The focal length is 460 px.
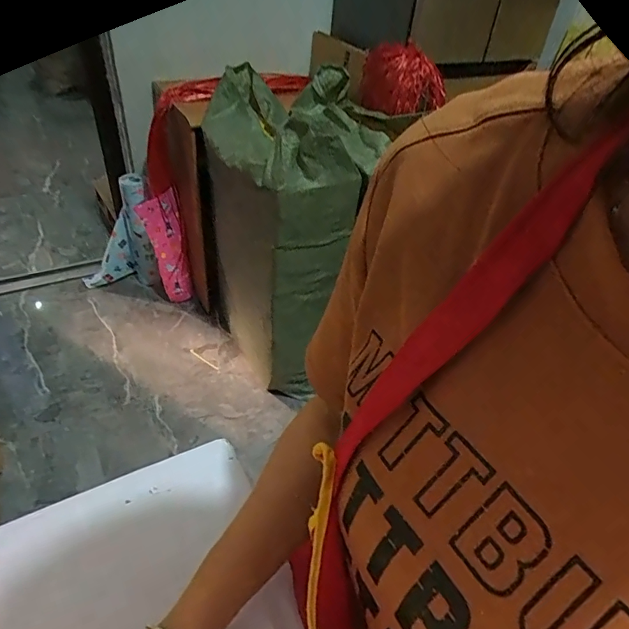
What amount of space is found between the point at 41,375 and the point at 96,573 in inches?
62.35

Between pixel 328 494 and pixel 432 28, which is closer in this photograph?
pixel 328 494

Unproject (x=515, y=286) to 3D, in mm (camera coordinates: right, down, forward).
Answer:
(71, -10, 165)

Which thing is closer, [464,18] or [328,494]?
[328,494]

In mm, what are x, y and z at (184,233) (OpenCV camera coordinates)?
(-560, -351, 1994)

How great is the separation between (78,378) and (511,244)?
1.843m

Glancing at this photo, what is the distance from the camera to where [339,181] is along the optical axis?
1.180 m

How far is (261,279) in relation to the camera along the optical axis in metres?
1.497

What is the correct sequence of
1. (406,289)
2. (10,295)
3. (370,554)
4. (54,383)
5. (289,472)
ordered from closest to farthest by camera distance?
(370,554), (406,289), (289,472), (54,383), (10,295)

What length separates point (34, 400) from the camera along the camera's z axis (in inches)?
63.61

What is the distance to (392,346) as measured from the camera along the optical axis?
0.688 ft

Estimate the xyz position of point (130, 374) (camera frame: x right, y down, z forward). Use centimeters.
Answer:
(-67.7, 22.2, 170.2)

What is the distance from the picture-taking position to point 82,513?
0.421 meters

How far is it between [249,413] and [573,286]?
62.05 inches

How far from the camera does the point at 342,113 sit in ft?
5.020

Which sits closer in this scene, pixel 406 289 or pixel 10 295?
pixel 406 289

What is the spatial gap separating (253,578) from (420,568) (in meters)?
0.217

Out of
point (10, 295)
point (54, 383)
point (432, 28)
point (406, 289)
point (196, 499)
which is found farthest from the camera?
point (10, 295)

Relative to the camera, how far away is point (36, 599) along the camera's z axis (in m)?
0.367

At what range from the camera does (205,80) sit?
1441 millimetres

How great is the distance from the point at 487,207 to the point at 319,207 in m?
1.032

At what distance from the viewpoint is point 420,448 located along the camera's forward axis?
176 millimetres

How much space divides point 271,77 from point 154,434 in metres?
1.329
